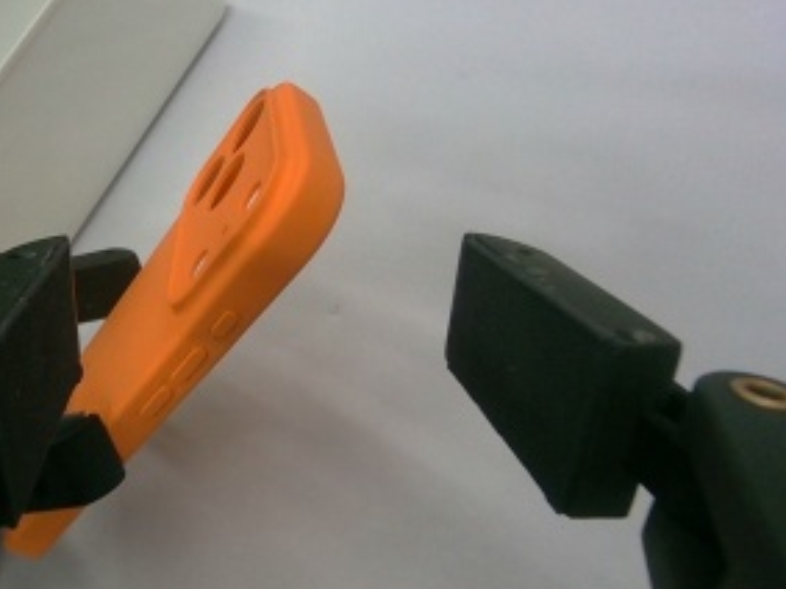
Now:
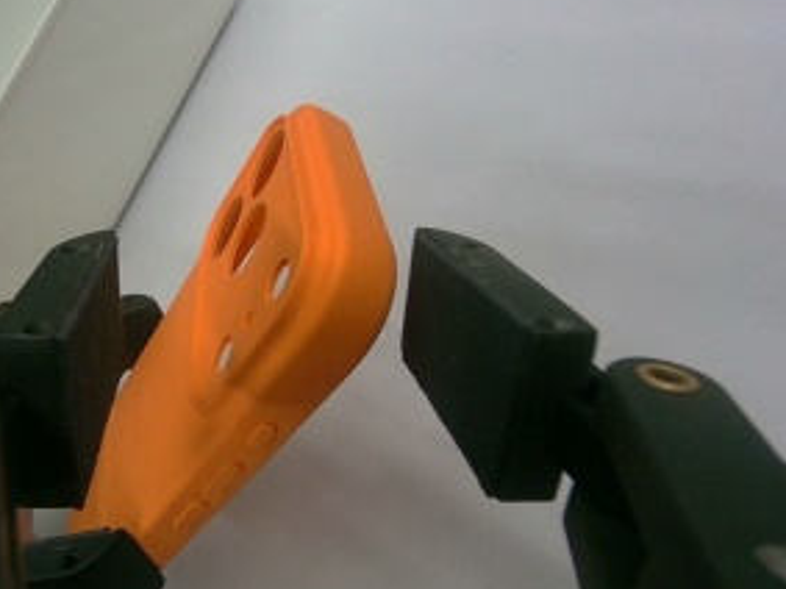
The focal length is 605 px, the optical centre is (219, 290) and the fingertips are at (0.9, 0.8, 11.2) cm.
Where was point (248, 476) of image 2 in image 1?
[210, 365]
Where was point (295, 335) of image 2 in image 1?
[259, 240]
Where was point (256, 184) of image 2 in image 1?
[237, 143]
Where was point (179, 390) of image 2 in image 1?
[157, 303]
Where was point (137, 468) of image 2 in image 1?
[112, 372]
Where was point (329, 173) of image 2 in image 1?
[295, 125]
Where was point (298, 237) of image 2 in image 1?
[269, 166]
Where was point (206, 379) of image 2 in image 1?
[182, 286]
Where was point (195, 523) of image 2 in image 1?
[160, 412]
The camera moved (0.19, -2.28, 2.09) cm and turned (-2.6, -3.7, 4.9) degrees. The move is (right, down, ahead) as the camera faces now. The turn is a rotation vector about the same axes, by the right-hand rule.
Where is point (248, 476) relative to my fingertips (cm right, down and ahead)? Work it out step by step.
In image 1: (210, 365)
Lens distortion: small
With the camera's turn undone = (210, 365) rotated by (2.6, 3.7, -4.9) degrees = (254, 336)
Shift in y = 336 - 476 = -140 px
Pixels from centre = 336 - 290 = 46 px
Depth = (focal length * move down - pixels from centre * move ahead) / shift = (605 * (-2.28) - 46 * 2.09) / (-140) = (-1379.4 - 96.14) / (-140) = -1475.54 / (-140) = 10.5 cm
Right of the camera = (x - centre x) * depth / focal length = (248 - 219) * 10.5 / 605 = 0.5 cm
Down from the camera = (y - centre y) * depth / focal length = (476 - 290) * 10.5 / 605 = 3.2 cm
Offset = (right, down, depth) - fingertips = (0.5, 3.2, 10.5) - (0.9, 0.8, 11.2) = (-0.4, 2.4, -0.7) cm
Would closing now pinch that exact spot? no
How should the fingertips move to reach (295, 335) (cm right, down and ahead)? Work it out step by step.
In image 1: (259, 240)
Lens distortion: small
With the camera's turn undone = (259, 240) rotated by (2.6, 3.7, -4.9) degrees = (293, 207)
Shift in y = 207 - 335 = -128 px
Pixels from centre = 207 - 290 = -83 px
Depth = (focal length * move down - pixels from centre * move ahead) / shift = (605 * (-2.28) - (-83) * 2.09) / (-128) = (-1379.4 - (-173.47)) / (-128) = -1205.93 / (-128) = 9.4 cm
Right of the camera = (x - centre x) * depth / focal length = (295 - 219) * 9.4 / 605 = 1.2 cm
Down from the camera = (y - centre y) * depth / focal length = (335 - 290) * 9.4 / 605 = 0.7 cm
Offset = (right, down, depth) - fingertips = (1.2, 0.7, 9.4) - (0.9, 0.8, 11.2) = (0.3, -0.1, -1.8) cm
Would closing now pinch that exact spot? yes
